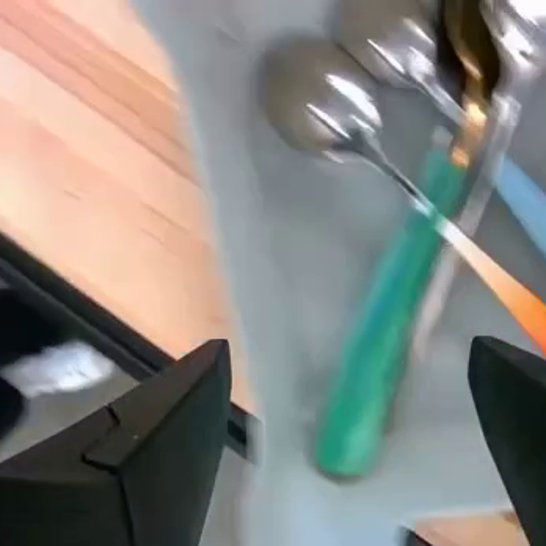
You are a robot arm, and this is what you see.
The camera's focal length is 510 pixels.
(1) Is the straight-line distance from the robot's fingertips to the green handle seen at <372, 360> more than 5.8 centimeters? Answer yes or no.
Solution: Yes.
(2) With a reach of 17 centimeters from the fingertips, would the gripper be unable to touch the spoon seen at <317, 87> without moving the arm? Answer yes or no.
Solution: No.
